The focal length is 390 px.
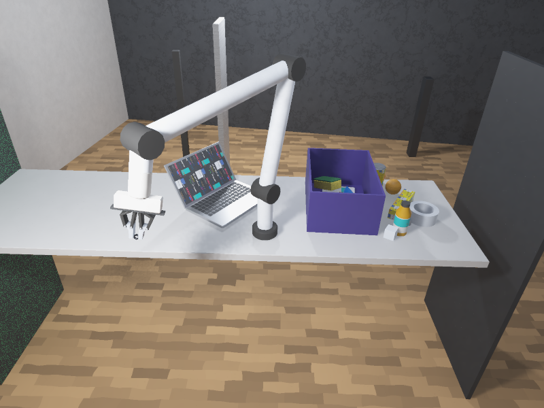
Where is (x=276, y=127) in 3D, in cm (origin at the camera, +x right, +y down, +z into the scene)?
(1.4, -24.1, 123.4)

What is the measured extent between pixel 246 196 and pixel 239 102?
0.618 meters

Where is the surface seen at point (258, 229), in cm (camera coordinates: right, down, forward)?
(-4.7, 9.1, 139.6)

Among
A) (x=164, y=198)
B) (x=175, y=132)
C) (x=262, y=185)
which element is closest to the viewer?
(x=175, y=132)

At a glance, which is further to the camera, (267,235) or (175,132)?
(267,235)

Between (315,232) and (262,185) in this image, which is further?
(315,232)

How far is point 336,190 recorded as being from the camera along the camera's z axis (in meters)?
1.689

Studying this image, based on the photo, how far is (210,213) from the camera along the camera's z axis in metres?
1.514

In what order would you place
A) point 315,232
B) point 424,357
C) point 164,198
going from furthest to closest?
point 424,357, point 164,198, point 315,232

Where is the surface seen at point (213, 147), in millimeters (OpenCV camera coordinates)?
(-251, -242, 1692)

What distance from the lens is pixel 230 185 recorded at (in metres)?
1.708

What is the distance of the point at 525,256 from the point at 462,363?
689 millimetres

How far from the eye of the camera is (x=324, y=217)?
1.411 meters

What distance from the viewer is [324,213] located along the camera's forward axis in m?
1.403

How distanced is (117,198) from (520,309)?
223.8 cm

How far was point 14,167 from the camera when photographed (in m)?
1.784

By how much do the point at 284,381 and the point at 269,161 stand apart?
1.076 meters

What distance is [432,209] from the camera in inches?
60.18

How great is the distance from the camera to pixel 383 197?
1355mm

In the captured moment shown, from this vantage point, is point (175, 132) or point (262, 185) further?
point (262, 185)

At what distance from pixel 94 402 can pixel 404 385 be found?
1.365 metres

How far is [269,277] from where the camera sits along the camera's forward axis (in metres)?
2.368

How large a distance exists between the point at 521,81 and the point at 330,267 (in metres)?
1.442
